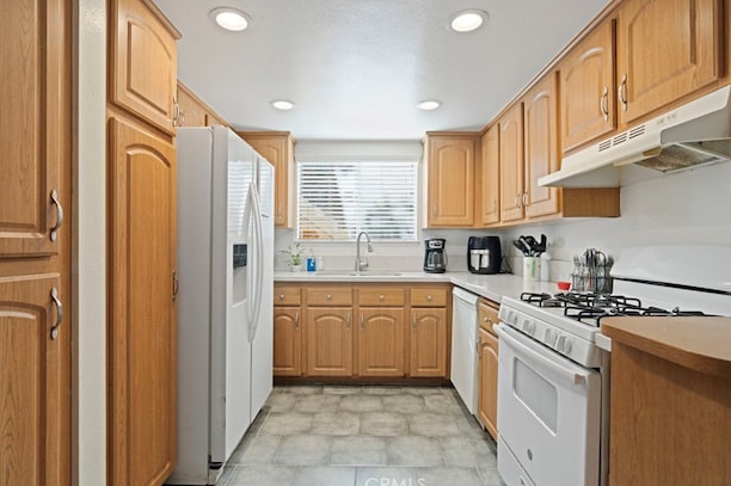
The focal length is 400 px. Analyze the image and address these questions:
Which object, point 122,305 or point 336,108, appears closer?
point 122,305

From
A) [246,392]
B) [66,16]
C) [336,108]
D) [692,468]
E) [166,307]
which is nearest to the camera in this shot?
[692,468]

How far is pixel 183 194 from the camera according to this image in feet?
6.43

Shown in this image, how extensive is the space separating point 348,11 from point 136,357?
168cm

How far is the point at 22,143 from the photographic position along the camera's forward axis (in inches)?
40.3

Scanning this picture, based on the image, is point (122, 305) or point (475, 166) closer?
point (122, 305)

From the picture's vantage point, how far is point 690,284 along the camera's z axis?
1.58 meters

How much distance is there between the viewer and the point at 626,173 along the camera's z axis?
6.70 feet

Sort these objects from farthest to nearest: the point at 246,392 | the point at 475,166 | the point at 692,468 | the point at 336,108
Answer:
the point at 475,166
the point at 336,108
the point at 246,392
the point at 692,468

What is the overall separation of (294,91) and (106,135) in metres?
1.48

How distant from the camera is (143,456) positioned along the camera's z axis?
1.64 m

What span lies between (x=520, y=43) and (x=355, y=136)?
201 centimetres

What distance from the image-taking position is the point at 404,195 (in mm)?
4088

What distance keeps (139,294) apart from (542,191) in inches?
84.9

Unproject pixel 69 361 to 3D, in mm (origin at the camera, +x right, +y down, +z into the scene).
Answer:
(-880, 352, 1197)

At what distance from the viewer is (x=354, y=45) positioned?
6.69 ft

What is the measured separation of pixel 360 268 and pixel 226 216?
6.97ft

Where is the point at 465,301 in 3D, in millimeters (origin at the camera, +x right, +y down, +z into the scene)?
(708, 415, 2879)

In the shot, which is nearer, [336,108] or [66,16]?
[66,16]

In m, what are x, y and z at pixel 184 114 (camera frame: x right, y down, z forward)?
(-1.15, -0.82, 2.56)

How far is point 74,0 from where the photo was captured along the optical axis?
117 centimetres

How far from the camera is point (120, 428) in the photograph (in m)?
1.48

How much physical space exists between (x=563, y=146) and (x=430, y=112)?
1185 millimetres
